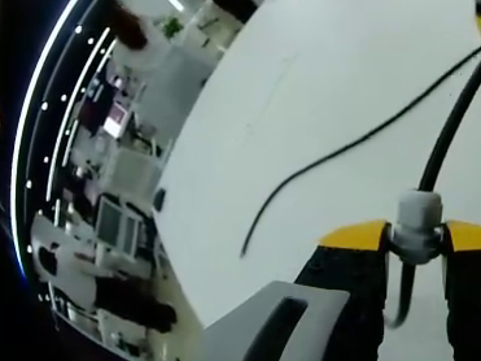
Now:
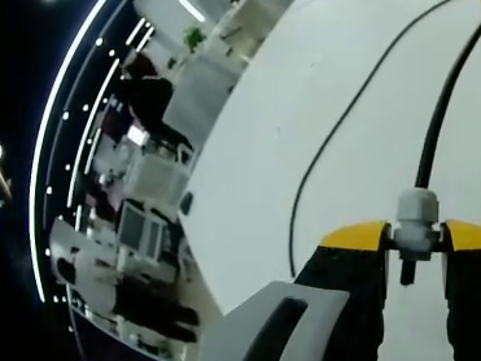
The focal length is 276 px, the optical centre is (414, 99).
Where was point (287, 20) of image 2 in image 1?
[263, 12]
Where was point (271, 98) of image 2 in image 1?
[245, 91]
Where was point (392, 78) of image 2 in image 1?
[365, 74]
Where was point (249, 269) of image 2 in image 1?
[223, 266]
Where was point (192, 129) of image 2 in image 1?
[165, 121]
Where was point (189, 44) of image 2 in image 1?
[167, 34]
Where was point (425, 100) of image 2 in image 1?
[398, 98]
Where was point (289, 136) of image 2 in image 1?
[262, 131]
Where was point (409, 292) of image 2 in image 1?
hidden
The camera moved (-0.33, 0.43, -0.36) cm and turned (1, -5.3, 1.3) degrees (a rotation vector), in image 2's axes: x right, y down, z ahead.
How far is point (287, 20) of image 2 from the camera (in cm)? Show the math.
In image 1: (263, 12)
Lens distortion: too large to triangulate
Depth by eye ≈ 108.6 cm
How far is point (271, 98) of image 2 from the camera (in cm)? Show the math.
In image 1: (245, 91)
Lens distortion: too large to triangulate
Depth by eye ≈ 73.1 cm
